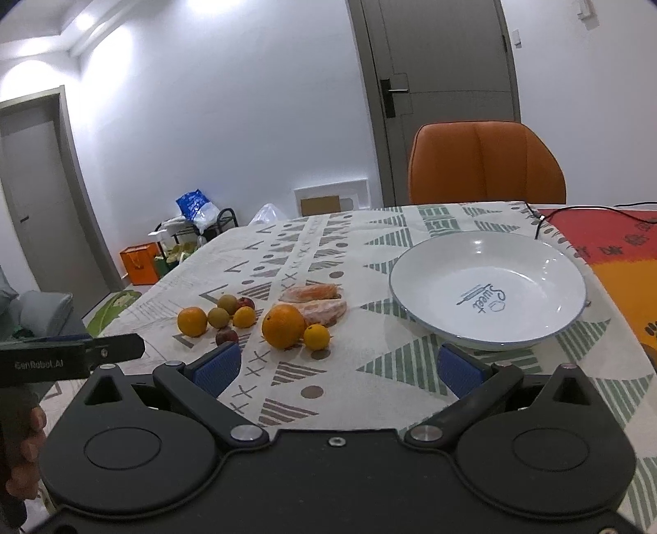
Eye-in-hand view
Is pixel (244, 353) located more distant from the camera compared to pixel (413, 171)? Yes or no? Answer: No
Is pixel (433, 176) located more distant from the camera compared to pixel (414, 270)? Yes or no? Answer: Yes
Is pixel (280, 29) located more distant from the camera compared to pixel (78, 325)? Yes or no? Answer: Yes
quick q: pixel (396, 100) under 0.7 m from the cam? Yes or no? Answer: No
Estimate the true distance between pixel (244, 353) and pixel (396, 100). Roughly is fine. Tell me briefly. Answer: ~1.63 m
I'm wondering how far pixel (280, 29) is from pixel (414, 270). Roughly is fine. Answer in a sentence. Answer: I'd say 1.79 m.
